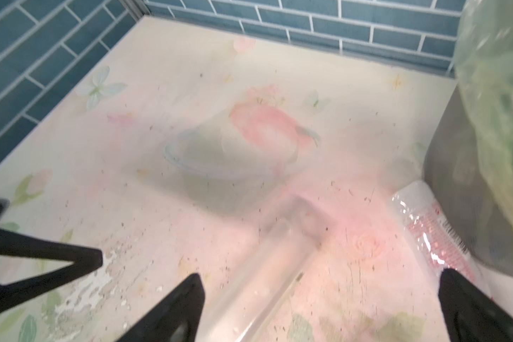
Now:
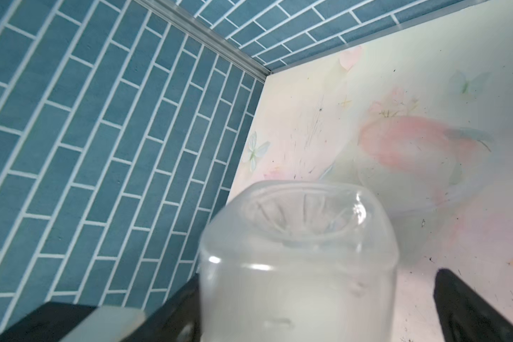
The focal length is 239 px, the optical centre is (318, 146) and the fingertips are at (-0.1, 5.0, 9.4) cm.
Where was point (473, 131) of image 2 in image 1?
[312, 132]
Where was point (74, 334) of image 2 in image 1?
out of view
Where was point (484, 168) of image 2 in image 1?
[310, 156]
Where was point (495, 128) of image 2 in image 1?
[323, 133]
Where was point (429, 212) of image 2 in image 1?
[268, 178]
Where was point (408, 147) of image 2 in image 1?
[269, 130]
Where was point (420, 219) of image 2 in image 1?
[261, 182]
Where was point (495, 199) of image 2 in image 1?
[310, 175]
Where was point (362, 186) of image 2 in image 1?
[222, 150]
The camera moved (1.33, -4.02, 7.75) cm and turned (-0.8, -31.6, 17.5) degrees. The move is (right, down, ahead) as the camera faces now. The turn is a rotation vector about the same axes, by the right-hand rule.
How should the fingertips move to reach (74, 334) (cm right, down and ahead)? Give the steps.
Same point in image 1: out of view, so can't triangulate
Depth: about 8.3 cm
Right of the camera: about -8.6 cm
Down from the camera: about 6.1 cm
From the fingertips = (right, down, depth) - fingertips = (-8.6, 6.1, 8.3) - (-0.1, 5.0, 9.4) = (-8.5, 1.1, -1.1) cm
Would the fingertips close on that exact spot? no
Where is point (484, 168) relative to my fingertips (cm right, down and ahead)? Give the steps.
Same point in image 1: (310, 156)
Lens distortion: small
Corrected for the turn = (310, 156) rotated by (0.8, 31.6, -17.5) degrees = (455, 134)
Shift in y = 134 - 168 = -34 px
Pixels from centre = 134 - 146 = -12 px
Depth = (focal length * move down - pixels from centre * move ahead) / shift = (239 * (-4.02) - (-12) * 7.75) / (-34) = (-960.78 - (-93)) / (-34) = -867.78 / (-34) = 25.5 cm
Right of the camera: about 17.6 cm
Down from the camera: about 2.1 cm
From the fingertips = (right, down, depth) - fingertips = (17.6, 2.1, 25.5) - (-0.1, 5.0, 9.4) = (17.7, -2.9, 16.1) cm
Would the fingertips close on that exact spot? no
